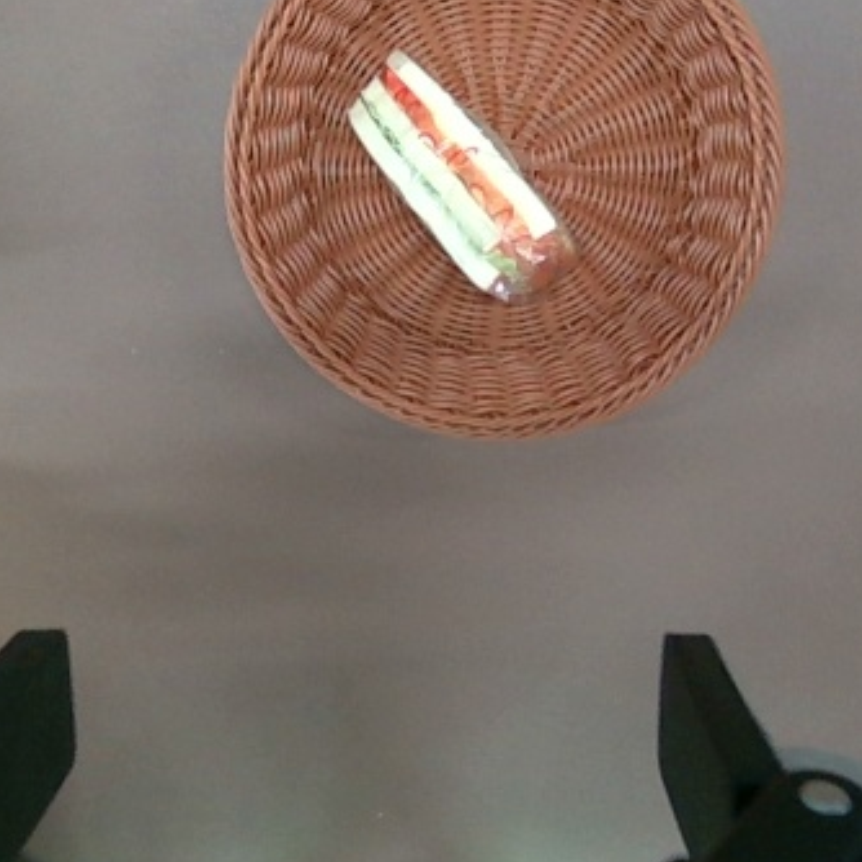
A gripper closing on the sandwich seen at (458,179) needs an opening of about 51 millimeters.
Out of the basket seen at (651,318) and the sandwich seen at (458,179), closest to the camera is the sandwich.
